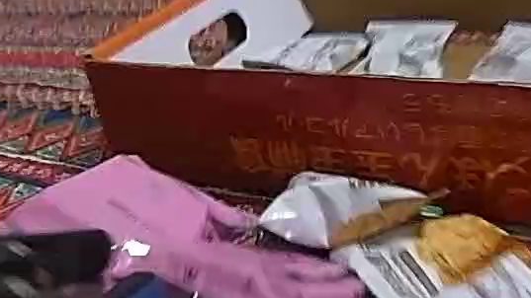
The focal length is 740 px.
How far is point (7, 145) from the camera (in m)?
0.453
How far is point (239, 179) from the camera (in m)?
0.371
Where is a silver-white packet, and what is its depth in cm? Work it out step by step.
Pixel: (404, 46)
Endpoints: (371, 47), (443, 49)
Size in pixels = √((443 − 371)² + (49 − 47)²) = 72 px
Actual size ≈ 4.8 cm
Depth = focal length × actual size ÷ size in pixels = 740 × 4.8 ÷ 72 = 49.3 cm
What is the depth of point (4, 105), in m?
0.517
